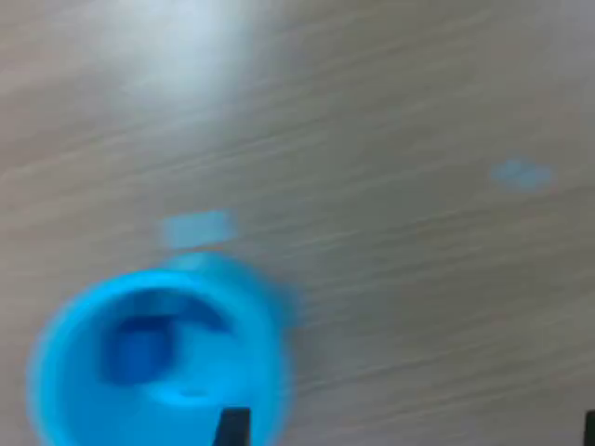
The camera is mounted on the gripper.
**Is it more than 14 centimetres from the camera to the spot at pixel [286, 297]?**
yep

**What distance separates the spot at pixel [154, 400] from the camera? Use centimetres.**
The estimated depth of the spot at pixel [154, 400] from the camera is 29.3 centimetres.

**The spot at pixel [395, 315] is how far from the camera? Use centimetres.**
From where the picture was taken, the spot at pixel [395, 315] is about 29.3 centimetres away.

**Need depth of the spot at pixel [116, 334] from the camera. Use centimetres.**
The spot at pixel [116, 334] appears at a camera distance of 27.1 centimetres.

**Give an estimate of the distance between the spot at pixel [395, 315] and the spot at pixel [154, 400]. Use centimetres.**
Going straight from the spot at pixel [395, 315] to the spot at pixel [154, 400] covers 13.1 centimetres.

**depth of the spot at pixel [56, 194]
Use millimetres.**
The depth of the spot at pixel [56, 194] is 290 millimetres.

